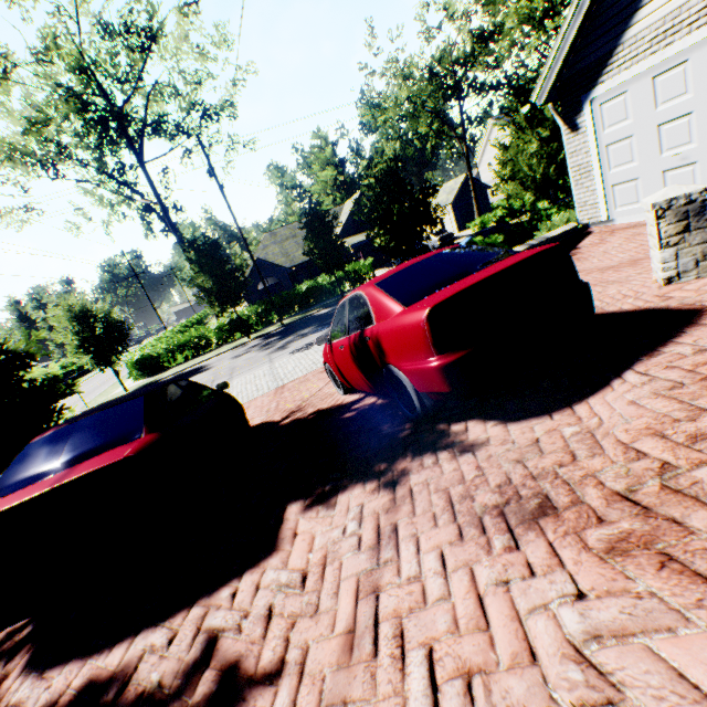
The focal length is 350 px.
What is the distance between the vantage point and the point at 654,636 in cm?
125

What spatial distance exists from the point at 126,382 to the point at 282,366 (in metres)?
18.9

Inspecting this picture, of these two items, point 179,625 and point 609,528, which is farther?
point 179,625

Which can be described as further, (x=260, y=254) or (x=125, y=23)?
(x=260, y=254)

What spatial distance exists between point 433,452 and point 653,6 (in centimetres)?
967

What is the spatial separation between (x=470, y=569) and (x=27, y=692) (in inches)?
124

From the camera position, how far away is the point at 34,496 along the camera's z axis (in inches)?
107

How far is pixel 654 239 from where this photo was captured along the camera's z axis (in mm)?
3783

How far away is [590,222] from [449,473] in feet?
32.9

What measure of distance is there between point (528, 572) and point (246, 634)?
5.41ft

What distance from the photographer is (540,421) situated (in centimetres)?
270

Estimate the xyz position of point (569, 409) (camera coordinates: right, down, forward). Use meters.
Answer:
(1.64, 0.42, 2.68)

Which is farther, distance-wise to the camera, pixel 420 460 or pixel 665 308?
pixel 665 308

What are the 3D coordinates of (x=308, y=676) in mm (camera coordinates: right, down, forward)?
(-214, 1545, 1690)

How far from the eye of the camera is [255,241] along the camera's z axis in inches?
2963

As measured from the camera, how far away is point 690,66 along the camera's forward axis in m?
6.62

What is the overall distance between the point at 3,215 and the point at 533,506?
32.9m

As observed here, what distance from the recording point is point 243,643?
205cm

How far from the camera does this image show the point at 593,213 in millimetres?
9391

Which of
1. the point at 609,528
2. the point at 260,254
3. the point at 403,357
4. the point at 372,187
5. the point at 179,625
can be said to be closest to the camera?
the point at 609,528

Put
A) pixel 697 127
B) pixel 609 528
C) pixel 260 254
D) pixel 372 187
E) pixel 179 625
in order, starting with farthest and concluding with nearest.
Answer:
pixel 260 254, pixel 372 187, pixel 697 127, pixel 179 625, pixel 609 528

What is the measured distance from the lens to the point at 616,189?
8.67 meters

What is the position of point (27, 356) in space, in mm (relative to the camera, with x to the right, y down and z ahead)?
(-8109, 69, 8781)
